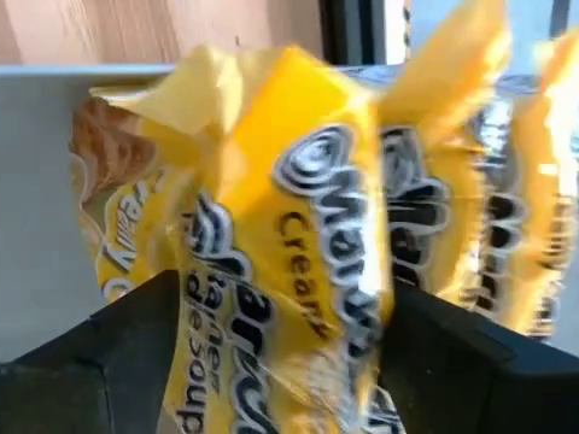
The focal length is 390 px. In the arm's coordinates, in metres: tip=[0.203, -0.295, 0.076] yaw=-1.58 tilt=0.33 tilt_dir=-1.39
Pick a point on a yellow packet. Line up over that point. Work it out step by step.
Yellow packet: at (305, 206)
Where the gripper would land: (278, 284)
Offset right in the image ≈ -0.007 m, ignoring height (the point only appears right of the landing spot because of the viewpoint)
Offset up in the image ≈ 0.030 m
Image right, in the arm's axes = (cos(yaw), sin(yaw)) = (cos(-1.58), sin(-1.58)) = (-0.009, -1.000)
Image up, in the arm's axes = (-sin(yaw), cos(yaw)) = (1.000, -0.009)
Move = offset right * image right + offset up * image up = -0.007 * (-0.009, -1.000) + 0.030 * (1.000, -0.009) = (0.030, 0.007) m
Goal = tip + move = (0.203, -0.295) + (0.030, 0.007) = (0.233, -0.288) m
Distance to move = sqrt(0.030^2 + 0.007^2) = 0.031 m
Lined up to begin with (within 0.02 m)? 0.031 >= 0.02, so no
